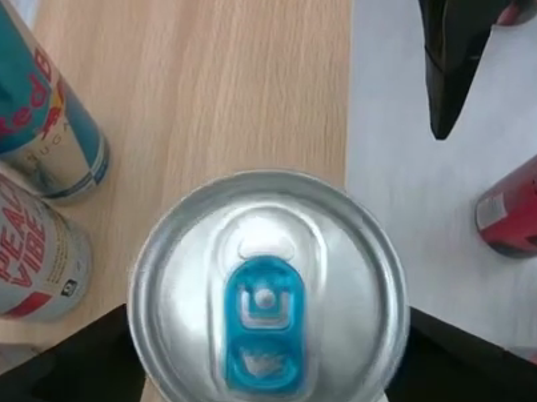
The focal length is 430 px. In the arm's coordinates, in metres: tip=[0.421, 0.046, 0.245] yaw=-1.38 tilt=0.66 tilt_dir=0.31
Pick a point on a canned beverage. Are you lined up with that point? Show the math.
Canned beverage: at (268, 308)
Spot straight below the gripper: (256, 313)
Gap right in the image: about 0.002 m
Gap up in the image: about -0.004 m
Image right, in the arm's axes = (cos(yaw), sin(yaw)) = (cos(-1.38), sin(-1.38)) = (0.190, -0.982)
Image up, in the arm's axes = (-sin(yaw), cos(yaw)) = (0.982, 0.190)
Move = gap right * image right + gap up * image up = 0.002 * (0.190, -0.982) + (-0.004) * (0.982, 0.190) = (-0.004, -0.003) m
Goal = tip + move = (0.421, 0.046) + (-0.004, -0.003) = (0.417, 0.043) m
Length of the move = sqrt((-0.004)^2 + (-0.003)^2) = 0.005 m
Lined up (within 0.02 m)? 0.005 < 0.02, so yes
